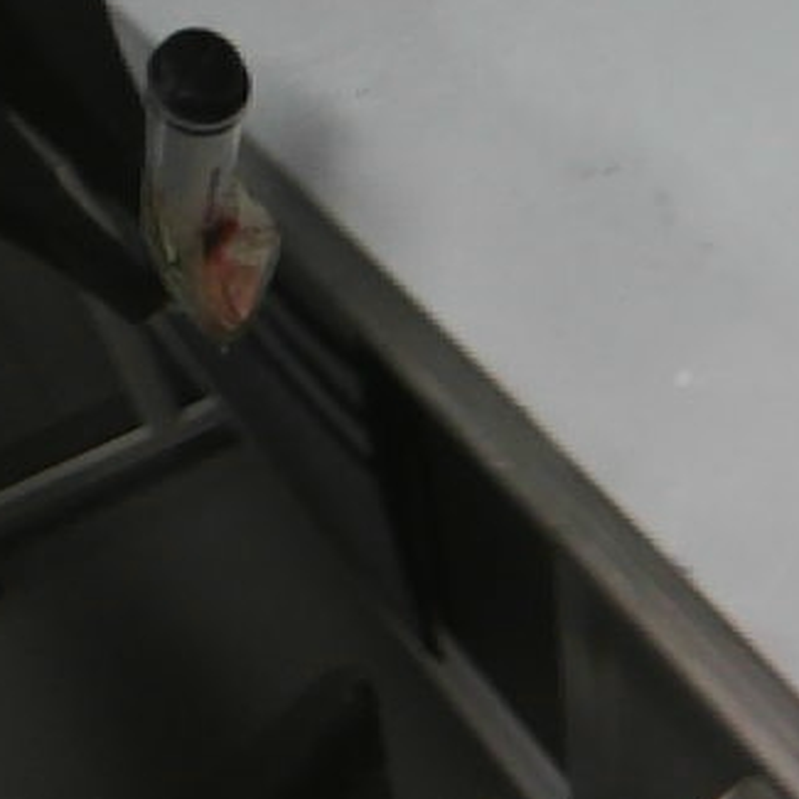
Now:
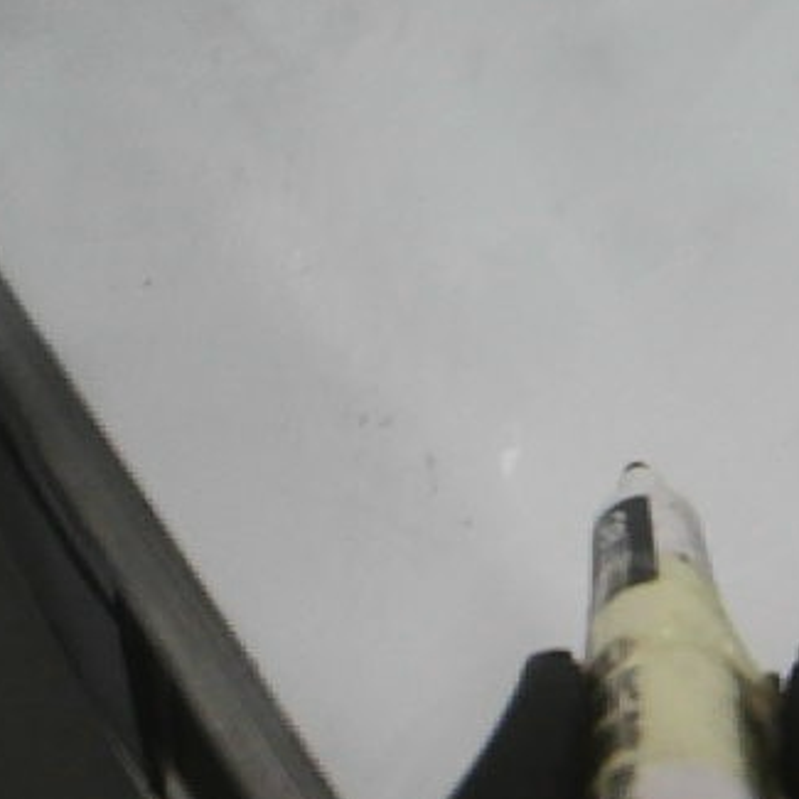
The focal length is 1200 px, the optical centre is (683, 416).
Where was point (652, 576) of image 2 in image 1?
moved
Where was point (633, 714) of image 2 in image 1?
moved
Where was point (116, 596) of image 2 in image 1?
[385, 372]
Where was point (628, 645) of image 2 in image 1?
moved
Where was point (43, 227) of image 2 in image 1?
[261, 53]
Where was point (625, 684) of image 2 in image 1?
moved
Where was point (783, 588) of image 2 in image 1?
out of view
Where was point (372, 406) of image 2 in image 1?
[597, 146]
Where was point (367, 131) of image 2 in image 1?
out of view
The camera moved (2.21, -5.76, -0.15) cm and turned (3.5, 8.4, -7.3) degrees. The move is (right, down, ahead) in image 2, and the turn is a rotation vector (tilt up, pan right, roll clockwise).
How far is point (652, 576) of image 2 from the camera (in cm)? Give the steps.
Same point in image 1: it moved, so can't triangulate
Depth: about 12.1 cm
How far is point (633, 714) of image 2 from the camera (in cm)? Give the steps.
Same point in image 1: it moved, so can't triangulate
Depth: about 9.9 cm
